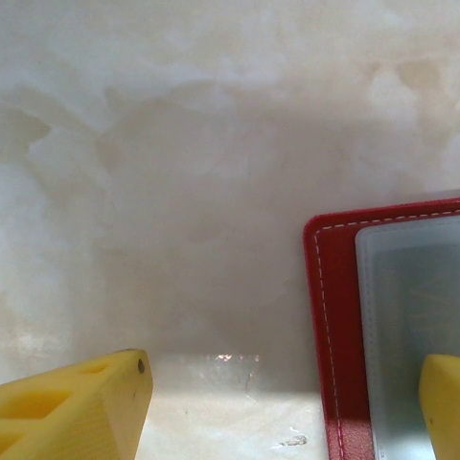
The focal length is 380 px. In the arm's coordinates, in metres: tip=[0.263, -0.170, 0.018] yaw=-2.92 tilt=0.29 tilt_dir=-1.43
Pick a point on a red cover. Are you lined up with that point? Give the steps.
Red cover: pixel (331, 232)
Going straight down, the gripper lands at: (285, 354)
Gap right in the picture: about 0.012 m
Gap up in the picture: about 0.034 m
Picture right, in the arm's axes = (cos(yaw), sin(yaw)) = (cos(-2.92), sin(-2.92)) = (-0.976, -0.220)
Picture up, in the arm's axes = (-sin(yaw), cos(yaw)) = (0.220, -0.976)
Move = gap right * picture right + gap up * picture up = 0.012 * (-0.976, -0.220) + 0.034 * (0.220, -0.976) = (-0.004, -0.036) m
Target = tip + move = (0.263, -0.170) + (-0.004, -0.036) = (0.259, -0.206) m
Length of the move = sqrt((-0.004)^2 + (-0.036)^2) = 0.036 m
Lined up (within 0.02 m)? 0.036 >= 0.02, so no
